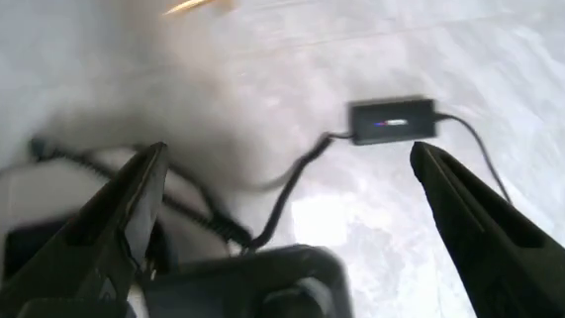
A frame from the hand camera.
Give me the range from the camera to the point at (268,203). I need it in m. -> I'd say 0.870 m.
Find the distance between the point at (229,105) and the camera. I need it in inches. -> Somewhere near 31.5 in.
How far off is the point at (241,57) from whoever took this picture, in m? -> 0.791 m or so.
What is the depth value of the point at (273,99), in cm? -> Estimated at 81.3 cm.
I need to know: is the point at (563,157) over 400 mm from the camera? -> yes
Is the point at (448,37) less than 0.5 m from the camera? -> no
